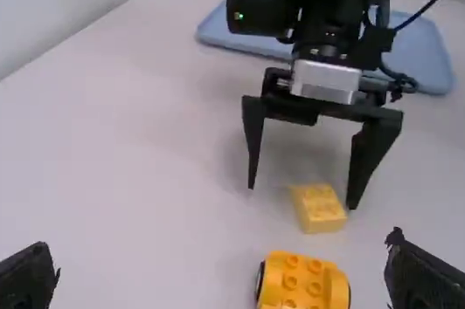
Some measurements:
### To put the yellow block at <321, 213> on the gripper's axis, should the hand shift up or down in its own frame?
down

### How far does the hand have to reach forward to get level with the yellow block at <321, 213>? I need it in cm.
15.4 centimeters

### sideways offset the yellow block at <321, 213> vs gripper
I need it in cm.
right: 8.4 centimeters

